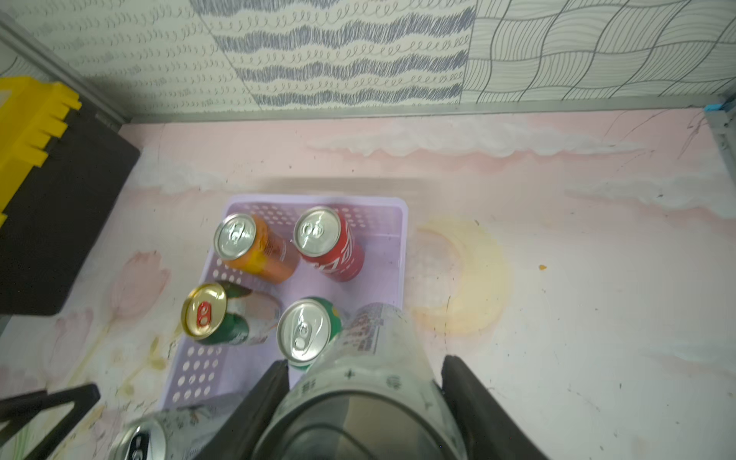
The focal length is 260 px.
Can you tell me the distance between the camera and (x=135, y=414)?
361 mm

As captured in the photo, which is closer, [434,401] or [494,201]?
[434,401]

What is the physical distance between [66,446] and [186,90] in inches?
23.30

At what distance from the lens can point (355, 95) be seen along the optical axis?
49.4 centimetres

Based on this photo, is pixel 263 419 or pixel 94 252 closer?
pixel 263 419

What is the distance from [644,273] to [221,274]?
21.16 inches

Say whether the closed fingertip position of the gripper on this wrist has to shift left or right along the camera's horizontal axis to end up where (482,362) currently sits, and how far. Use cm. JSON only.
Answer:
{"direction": "right", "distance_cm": 14.0}

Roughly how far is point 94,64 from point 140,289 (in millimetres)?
451

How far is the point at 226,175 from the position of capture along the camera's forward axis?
49.8cm

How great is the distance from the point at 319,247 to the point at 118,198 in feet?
1.729

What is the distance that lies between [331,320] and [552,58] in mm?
466

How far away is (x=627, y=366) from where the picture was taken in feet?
0.927

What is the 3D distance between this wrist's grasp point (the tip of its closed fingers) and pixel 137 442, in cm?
24.6

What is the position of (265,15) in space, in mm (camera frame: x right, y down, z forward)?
(-150, -295, 390)

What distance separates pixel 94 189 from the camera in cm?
48.6

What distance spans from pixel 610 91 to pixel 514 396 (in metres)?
0.462

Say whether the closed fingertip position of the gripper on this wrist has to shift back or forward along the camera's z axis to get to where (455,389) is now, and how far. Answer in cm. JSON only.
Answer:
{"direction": "back", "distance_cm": 2.0}

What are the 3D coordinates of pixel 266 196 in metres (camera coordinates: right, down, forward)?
(-0.135, -0.036, 0.356)

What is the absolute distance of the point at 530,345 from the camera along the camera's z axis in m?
0.306

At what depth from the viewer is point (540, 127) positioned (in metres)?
0.411

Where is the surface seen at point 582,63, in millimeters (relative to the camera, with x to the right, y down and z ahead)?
(327, -225, 384)

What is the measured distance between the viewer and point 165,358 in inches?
15.14

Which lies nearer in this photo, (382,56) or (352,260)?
(352,260)

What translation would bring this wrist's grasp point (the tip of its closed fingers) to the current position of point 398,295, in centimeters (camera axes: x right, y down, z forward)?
(3.6, 2.0, 18.1)

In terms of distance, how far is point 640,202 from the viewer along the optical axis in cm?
34.3

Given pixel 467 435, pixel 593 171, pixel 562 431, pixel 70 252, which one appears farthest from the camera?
pixel 70 252

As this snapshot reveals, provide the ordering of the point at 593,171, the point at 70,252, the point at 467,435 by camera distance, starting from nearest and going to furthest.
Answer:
1. the point at 467,435
2. the point at 593,171
3. the point at 70,252
